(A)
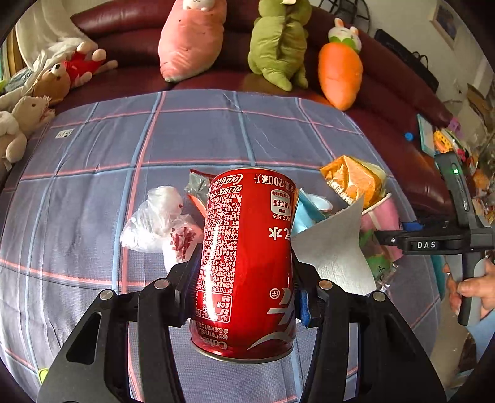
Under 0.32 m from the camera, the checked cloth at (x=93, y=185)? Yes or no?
Yes
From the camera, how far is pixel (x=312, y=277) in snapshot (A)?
0.081 m, roughly.
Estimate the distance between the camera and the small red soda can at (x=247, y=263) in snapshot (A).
0.076 m, roughly.
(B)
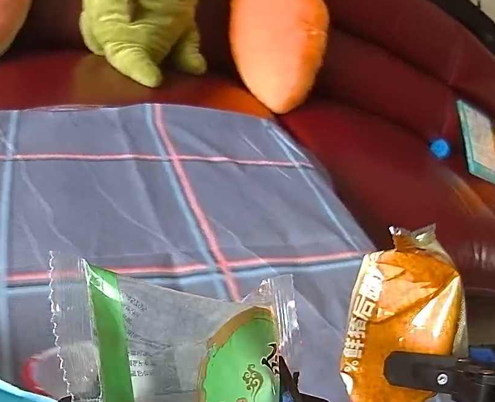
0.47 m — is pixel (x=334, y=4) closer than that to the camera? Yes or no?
No
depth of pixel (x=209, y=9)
Depth: 0.762 m.
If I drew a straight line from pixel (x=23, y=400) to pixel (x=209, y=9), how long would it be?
That's roughly 0.823 m.
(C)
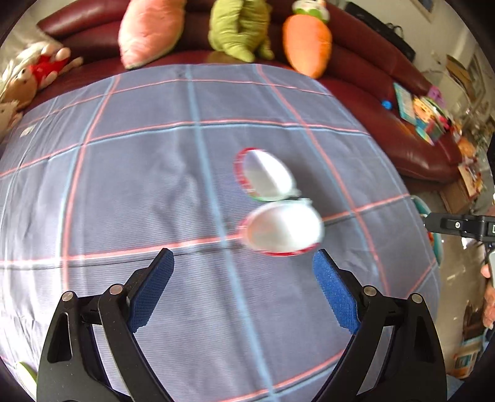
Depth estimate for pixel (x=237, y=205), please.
The depth is 0.189 m.
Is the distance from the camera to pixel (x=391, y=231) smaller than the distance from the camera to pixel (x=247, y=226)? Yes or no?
No
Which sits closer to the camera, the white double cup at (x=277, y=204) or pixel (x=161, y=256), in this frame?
Pixel (x=161, y=256) is the nearer one.
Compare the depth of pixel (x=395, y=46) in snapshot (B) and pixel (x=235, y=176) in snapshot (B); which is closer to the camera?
Going with pixel (x=235, y=176) in snapshot (B).
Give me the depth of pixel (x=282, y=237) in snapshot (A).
It's 0.085 m away.
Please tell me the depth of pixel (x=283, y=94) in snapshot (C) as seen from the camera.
Roughly 0.341 m from the viewpoint.
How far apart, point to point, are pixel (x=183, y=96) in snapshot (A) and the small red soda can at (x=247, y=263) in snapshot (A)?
It's about 0.401 m.
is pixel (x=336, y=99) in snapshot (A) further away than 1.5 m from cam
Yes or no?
No
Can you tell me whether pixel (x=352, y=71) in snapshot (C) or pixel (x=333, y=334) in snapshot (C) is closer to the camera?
The nearer one is pixel (x=333, y=334) in snapshot (C).
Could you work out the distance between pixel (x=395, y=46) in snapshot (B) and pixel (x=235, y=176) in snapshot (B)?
Roughly 0.916 m.
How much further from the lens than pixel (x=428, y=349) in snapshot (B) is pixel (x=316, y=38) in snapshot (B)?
by 0.632 m
